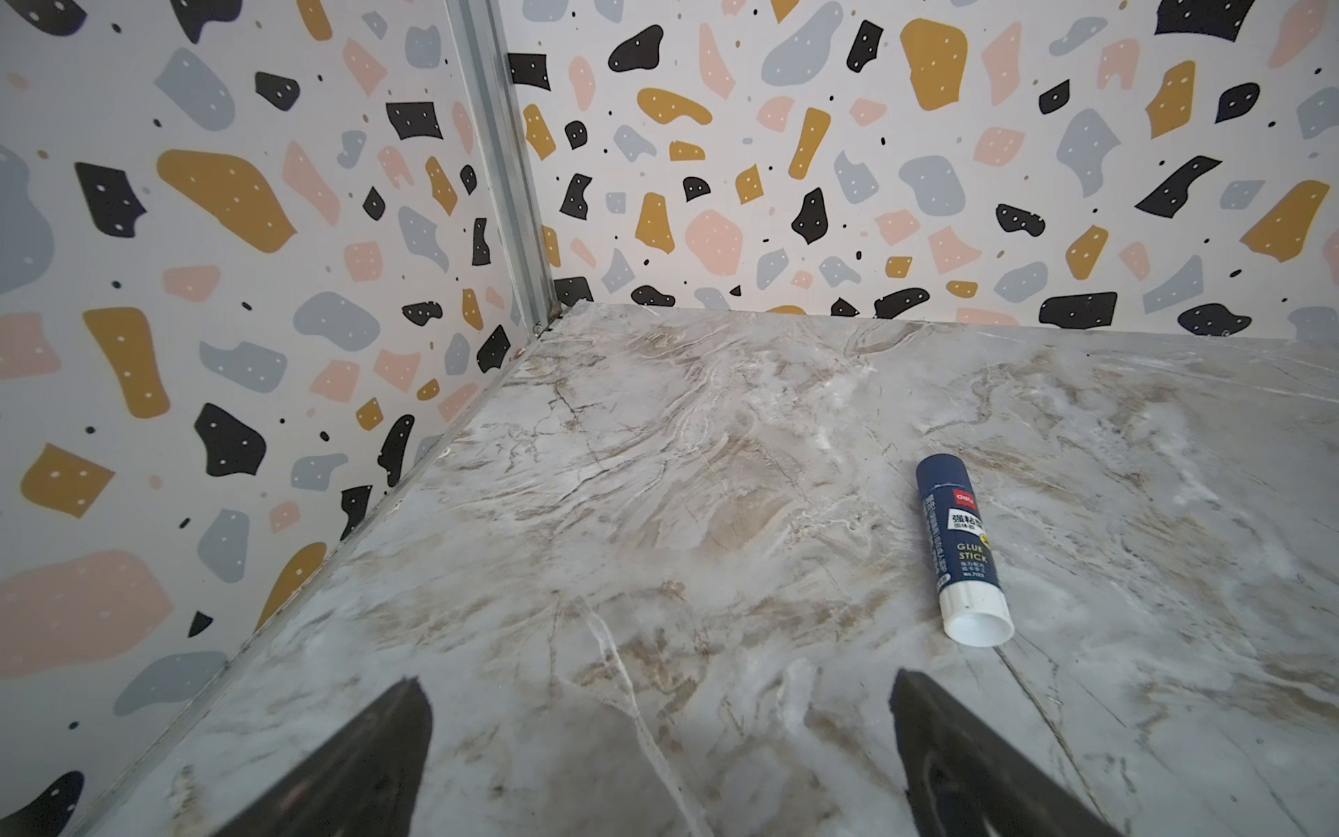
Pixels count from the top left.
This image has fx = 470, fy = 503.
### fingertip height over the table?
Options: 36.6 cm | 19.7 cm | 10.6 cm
10.6 cm

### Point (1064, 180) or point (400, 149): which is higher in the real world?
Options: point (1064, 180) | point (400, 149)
point (400, 149)

